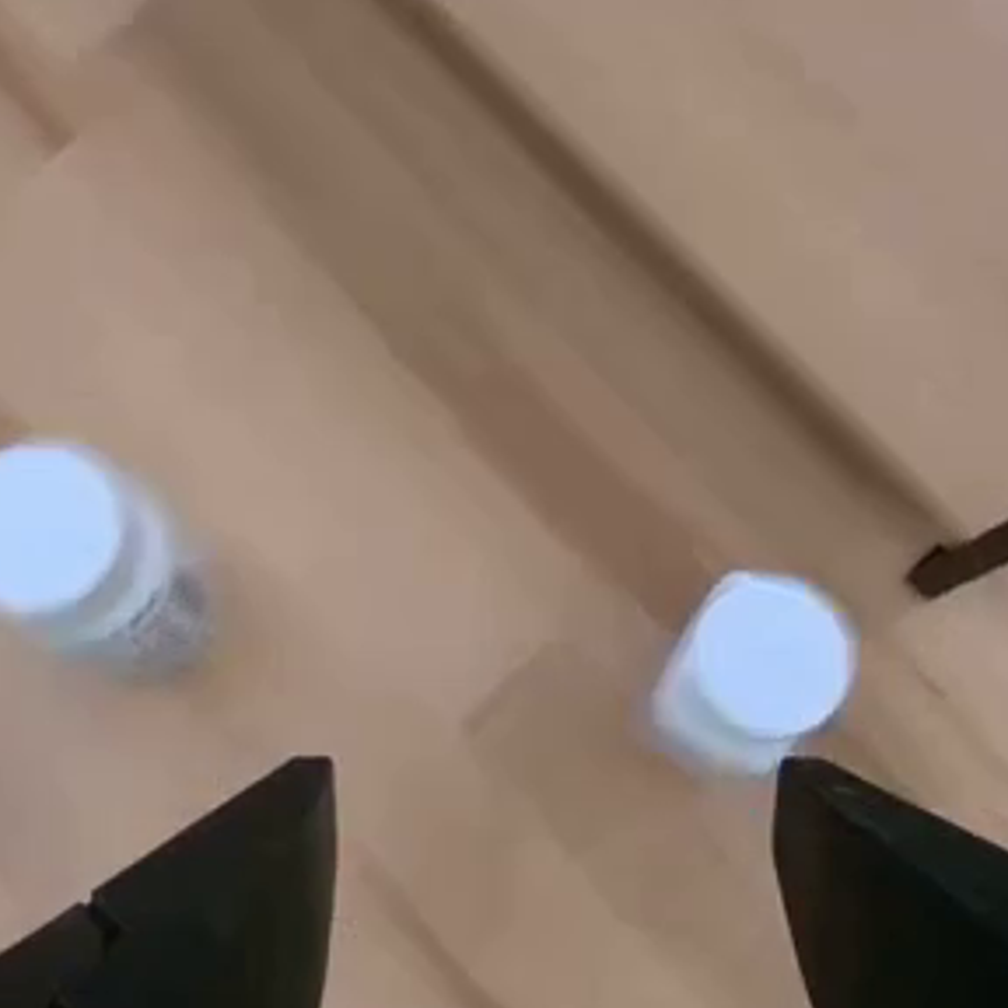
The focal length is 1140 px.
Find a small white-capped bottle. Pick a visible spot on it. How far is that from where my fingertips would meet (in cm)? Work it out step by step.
Where the fingertips would meet: pixel (568, 800), depth ≈ 10.9 cm
Small white-capped bottle: pixel (68, 558), depth ≈ 27.1 cm
Forward = object depth - fingertip depth = 27.1 - 10.9 = 16.2 cm
Right of the fingertips ≈ -10.4 cm
Down from the fingertips ≈ -3.0 cm
Total distance = √(forward² + right² + down²) = √(16.2² + (-10.4)² + (-3.0)²) = 19.5 cm
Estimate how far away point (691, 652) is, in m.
0.276
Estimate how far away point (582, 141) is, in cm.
34.5
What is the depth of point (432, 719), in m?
0.356
